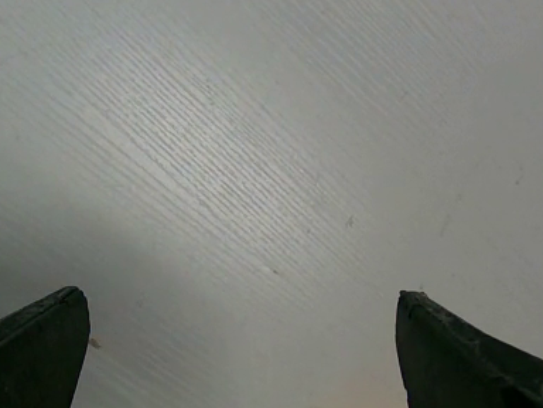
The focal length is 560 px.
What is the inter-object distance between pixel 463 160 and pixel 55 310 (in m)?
0.278

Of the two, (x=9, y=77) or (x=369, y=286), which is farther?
(x=369, y=286)

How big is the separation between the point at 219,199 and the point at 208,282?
45 millimetres

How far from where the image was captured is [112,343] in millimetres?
277

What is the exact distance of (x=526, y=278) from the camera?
362 millimetres

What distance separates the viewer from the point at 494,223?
35.1 centimetres

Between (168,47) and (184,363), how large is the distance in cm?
16.3

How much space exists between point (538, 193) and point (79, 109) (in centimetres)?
28.3

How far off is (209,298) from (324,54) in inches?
5.74

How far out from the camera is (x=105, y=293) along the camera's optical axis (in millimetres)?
275

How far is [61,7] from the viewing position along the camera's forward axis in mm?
264

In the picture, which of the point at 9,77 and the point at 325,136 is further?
the point at 325,136

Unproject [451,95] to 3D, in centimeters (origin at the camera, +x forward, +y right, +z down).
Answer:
(33.7, 10.7, -6.4)

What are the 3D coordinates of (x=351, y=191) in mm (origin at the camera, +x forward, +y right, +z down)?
(318, 45, -7)

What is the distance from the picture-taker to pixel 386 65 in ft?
1.056

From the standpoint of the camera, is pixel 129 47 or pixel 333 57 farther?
pixel 333 57

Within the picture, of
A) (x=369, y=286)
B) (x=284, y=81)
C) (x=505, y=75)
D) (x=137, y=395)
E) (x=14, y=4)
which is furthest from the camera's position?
(x=505, y=75)

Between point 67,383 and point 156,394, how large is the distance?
165 mm

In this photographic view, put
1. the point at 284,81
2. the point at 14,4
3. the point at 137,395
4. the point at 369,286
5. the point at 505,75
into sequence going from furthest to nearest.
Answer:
1. the point at 505,75
2. the point at 369,286
3. the point at 284,81
4. the point at 137,395
5. the point at 14,4

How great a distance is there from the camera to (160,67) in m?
0.280

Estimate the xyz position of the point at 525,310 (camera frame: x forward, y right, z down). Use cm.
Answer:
(36.3, 16.7, 7.0)

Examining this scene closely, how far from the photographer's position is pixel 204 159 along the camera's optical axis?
11.40 inches

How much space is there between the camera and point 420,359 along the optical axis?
125 mm
